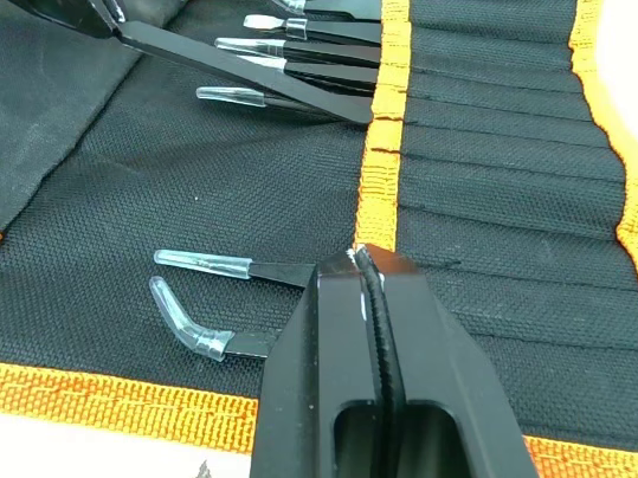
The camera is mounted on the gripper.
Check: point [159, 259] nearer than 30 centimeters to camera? yes
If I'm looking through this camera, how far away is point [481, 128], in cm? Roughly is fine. Point [481, 128] sits about 14 centimeters away.
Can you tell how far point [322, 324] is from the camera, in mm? It's 68 millimeters away.
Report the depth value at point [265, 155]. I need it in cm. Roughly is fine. Maybe 13 centimeters.
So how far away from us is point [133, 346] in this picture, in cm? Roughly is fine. Around 10 centimeters.
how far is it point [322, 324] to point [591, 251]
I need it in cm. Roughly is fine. It comes to 8 centimeters.
